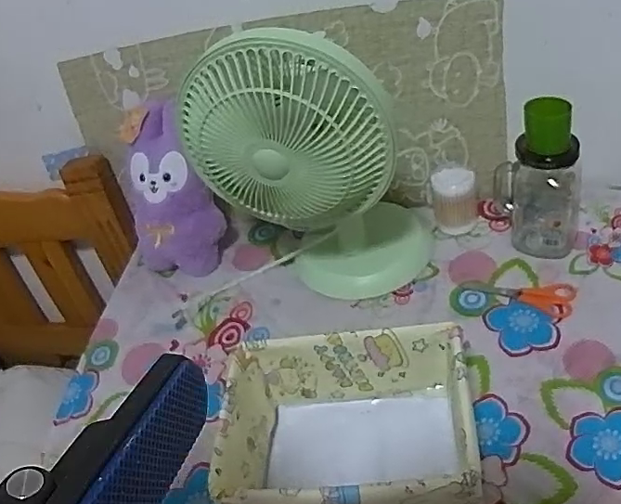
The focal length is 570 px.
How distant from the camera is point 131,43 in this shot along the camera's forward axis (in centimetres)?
68.7

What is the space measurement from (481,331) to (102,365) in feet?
1.47

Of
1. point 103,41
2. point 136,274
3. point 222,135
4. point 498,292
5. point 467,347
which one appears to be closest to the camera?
point 222,135

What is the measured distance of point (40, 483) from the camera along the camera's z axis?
78 mm

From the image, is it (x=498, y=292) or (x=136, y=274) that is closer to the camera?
(x=498, y=292)

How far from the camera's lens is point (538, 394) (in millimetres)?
495

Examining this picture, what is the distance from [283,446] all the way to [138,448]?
0.45 m

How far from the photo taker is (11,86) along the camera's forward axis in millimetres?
748

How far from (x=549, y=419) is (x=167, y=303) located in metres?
0.48

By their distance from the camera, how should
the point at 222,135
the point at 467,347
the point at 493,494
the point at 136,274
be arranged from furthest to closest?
the point at 136,274, the point at 467,347, the point at 222,135, the point at 493,494

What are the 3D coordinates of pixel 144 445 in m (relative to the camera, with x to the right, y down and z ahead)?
(-0.030, 0.034, 0.093)

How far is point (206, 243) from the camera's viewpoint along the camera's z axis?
0.74 meters

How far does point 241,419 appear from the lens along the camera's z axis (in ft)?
1.55

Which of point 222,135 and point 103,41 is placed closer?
point 222,135

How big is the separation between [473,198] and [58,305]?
75.5 cm

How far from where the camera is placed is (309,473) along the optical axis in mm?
490

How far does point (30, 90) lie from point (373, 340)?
0.62 meters

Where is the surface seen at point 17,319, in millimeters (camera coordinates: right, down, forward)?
(-594, 143, 1033)

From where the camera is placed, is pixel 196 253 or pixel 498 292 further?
pixel 196 253

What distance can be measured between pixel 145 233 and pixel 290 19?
1.088 feet

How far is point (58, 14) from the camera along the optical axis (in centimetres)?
67.0

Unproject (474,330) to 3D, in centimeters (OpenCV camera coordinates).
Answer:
(17.0, 8.5, 57.9)

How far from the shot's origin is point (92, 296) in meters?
0.96
